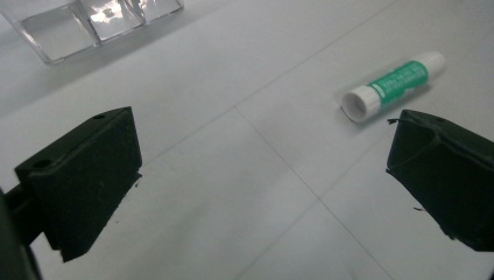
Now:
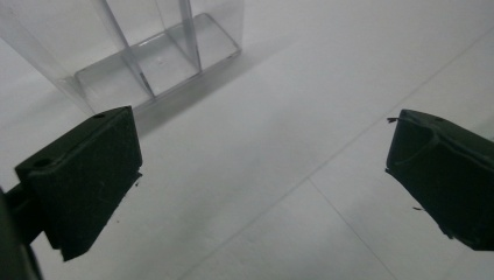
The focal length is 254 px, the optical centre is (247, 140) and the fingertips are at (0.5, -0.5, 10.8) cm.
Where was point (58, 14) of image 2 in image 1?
out of view
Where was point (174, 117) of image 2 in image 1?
[118, 58]
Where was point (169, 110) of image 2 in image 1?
[114, 54]
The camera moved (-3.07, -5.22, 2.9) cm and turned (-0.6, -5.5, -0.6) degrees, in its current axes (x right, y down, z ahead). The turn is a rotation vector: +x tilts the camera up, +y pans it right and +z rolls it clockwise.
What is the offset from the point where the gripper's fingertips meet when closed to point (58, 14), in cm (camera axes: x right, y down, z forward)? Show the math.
Match in image 1: out of view, so can't triangulate
Depth ≈ 14.3 cm
Right of the camera = (x - centre x) × depth / focal length = (58 - 247) × 14.3 / 254 = -10.6 cm
Down from the camera = (y - centre y) × depth / focal length = (14 - 140) × 14.3 / 254 = -7.1 cm
From the fingertips = (right, down, depth) - fingertips = (-10.6, -7.1, 14.3) - (0.5, -0.5, 10.8) = (-11.1, -6.6, 3.5) cm
Would the fingertips close on that exact spot? no
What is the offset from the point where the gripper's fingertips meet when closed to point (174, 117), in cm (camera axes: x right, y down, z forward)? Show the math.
Match in image 1: (118, 58)
Lens distortion: small
Corrected for the turn = (118, 58) rotated by (0.6, 5.5, 0.6) degrees = (148, 57)
Disparity in y = 57 - 117 = -60 px
Pixels from centre = 57 - 140 = -83 px
Depth = (focal length × move down - pixels from centre × move ahead) / disparity = (254 × (-5.22) - (-83) × 2.9) / (-60) = (-1325.88 - (-240.7)) / (-60) = -1085.18 / (-60) = 18.1 cm
Right of the camera = (x - centre x) × depth / focal length = (174 - 247) × 18.1 / 254 = -5.2 cm
Down from the camera = (y - centre y) × depth / focal length = (117 - 140) × 18.1 / 254 = -1.6 cm
From the fingertips = (right, down, depth) - fingertips = (-5.2, -1.6, 18.1) - (0.5, -0.5, 10.8) = (-5.7, -1.1, 7.3) cm
Would the fingertips close on that exact spot? no
